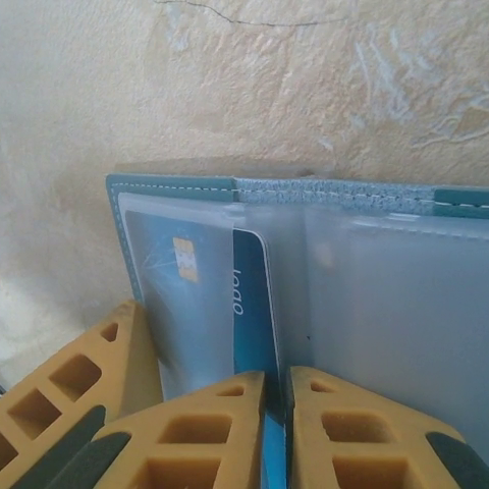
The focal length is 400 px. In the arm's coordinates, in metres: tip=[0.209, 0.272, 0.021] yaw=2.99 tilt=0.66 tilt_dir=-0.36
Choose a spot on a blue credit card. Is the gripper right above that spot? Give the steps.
Blue credit card: at (255, 295)
Where the gripper would land: (283, 382)
Gap right in the picture ≈ -0.008 m
Gap up in the picture ≈ 0.020 m
Picture right, in the arm's axes = (cos(yaw), sin(yaw)) = (cos(2.99), sin(2.99)) = (-0.989, 0.151)
Picture up, in the arm's axes = (-sin(yaw), cos(yaw)) = (-0.151, -0.989)
Move = gap right × picture right + gap up × picture up = -0.008 × (-0.989, 0.151) + 0.020 × (-0.151, -0.989) = (0.005, -0.021) m
Target = tip + move = (0.209, 0.272) + (0.005, -0.021) = (0.214, 0.251) m
Length of the move = √(0.005² + (-0.021)²) = 0.022 m
Lined up (within 0.02 m)? 0.022 ≥ 0.02, so no
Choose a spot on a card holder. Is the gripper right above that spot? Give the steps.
Card holder: at (482, 307)
Where the gripper would land: (283, 382)
Gap right in the picture ≈ 0.038 m
Gap up in the picture ≈ 0.030 m
Picture right, in the arm's axes = (cos(yaw), sin(yaw)) = (cos(2.99), sin(2.99)) = (-0.989, 0.151)
Picture up, in the arm's axes = (-sin(yaw), cos(yaw)) = (-0.151, -0.989)
Move = gap right × picture right + gap up × picture up = 0.038 × (-0.989, 0.151) + 0.030 × (-0.151, -0.989) = (-0.042, -0.024) m
Target = tip + move = (0.209, 0.272) + (-0.042, -0.024) = (0.167, 0.248) m
Length of the move = √((-0.042)² + (-0.024)²) = 0.048 m
Lined up (within 0.02 m)? 0.048 ≥ 0.02, so no
